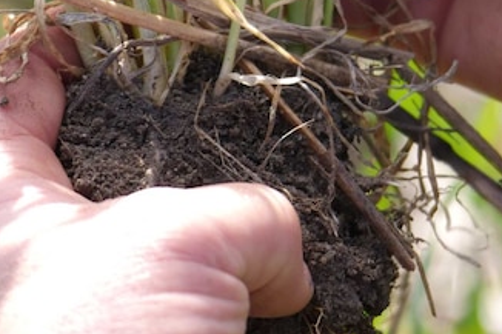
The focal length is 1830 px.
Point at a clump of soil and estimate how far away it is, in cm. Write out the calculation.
Location: (245, 154)
Endpoints: (88, 74), (387, 296)
Size in pixels = √((387 - 88)² + (296 - 74)²) = 372 px
True size ≈ 8.8 cm
Depth = focal length × true size / size in pixels = 1830 × 8.8 / 372 = 43.3 cm
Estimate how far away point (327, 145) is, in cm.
44.5
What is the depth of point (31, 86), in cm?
44.0
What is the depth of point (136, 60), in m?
0.446
